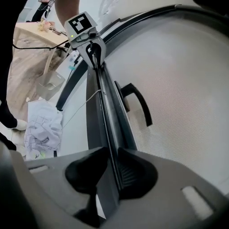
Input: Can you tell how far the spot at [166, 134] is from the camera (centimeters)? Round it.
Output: Approx. 13 centimeters.
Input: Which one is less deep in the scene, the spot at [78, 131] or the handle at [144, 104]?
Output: The handle at [144, 104].
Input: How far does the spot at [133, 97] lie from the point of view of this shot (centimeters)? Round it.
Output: Approx. 20 centimeters.
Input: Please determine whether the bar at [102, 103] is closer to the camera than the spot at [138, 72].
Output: Yes.
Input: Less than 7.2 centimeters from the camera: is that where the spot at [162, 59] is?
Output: No.
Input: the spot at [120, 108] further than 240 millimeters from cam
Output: No.
